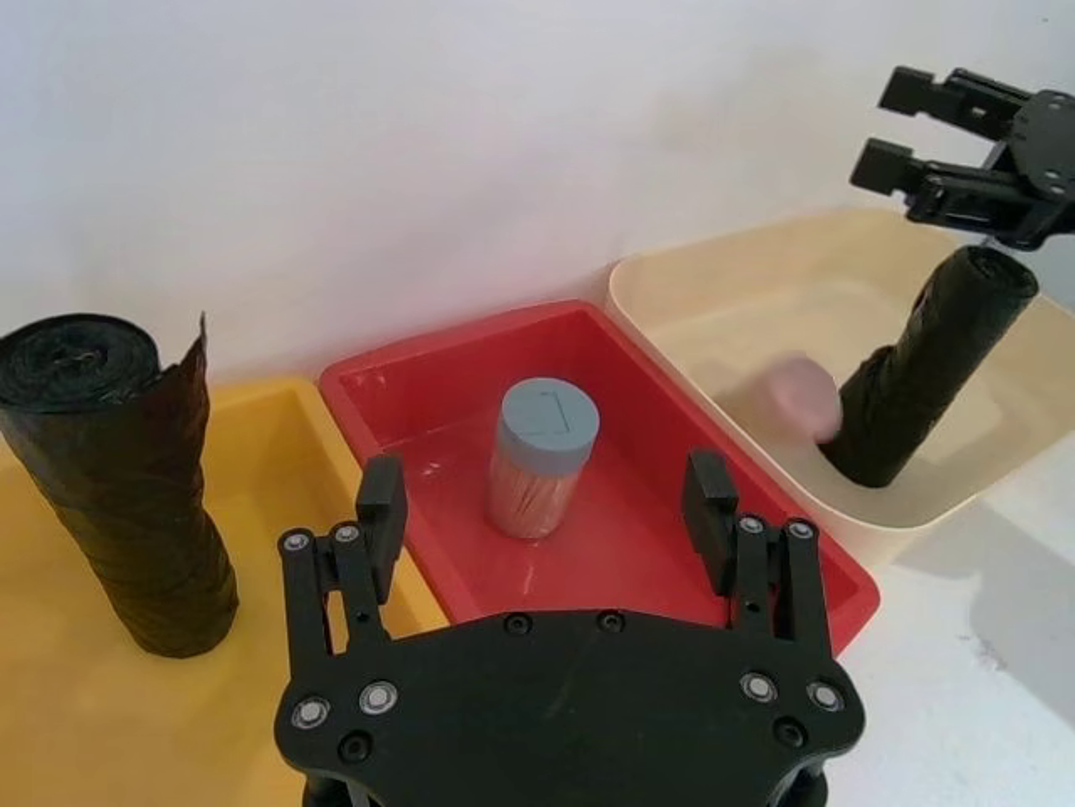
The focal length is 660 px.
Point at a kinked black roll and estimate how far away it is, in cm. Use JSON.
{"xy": [126, 490], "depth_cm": 21.1}
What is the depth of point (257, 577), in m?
0.329
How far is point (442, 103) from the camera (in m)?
0.309
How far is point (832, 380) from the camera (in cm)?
53.5
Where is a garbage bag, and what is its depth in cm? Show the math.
Location: (924, 362)
Opposite edges: (898, 343), (960, 391)
Size in pixels = sqrt((960 - 898)**2 + (391 - 343)**2) = 78 px
Physical size ~ 4.8 cm
Distance = focal length * physical size / size in pixels = 660 * 4.8 / 78 = 40.6 cm
